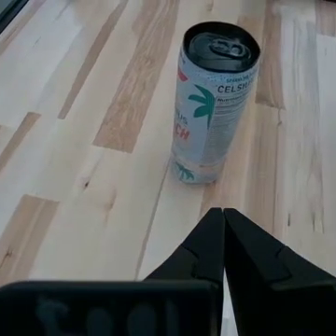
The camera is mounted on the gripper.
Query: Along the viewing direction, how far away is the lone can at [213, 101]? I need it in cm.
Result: 21.3 cm.
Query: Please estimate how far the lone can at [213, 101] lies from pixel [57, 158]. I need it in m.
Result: 0.202 m.
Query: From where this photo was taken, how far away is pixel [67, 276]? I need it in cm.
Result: 27.6 cm.
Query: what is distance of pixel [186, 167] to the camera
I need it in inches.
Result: 11.6 in.
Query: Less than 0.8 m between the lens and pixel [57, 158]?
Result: Yes.
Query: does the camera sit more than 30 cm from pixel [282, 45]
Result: Yes.
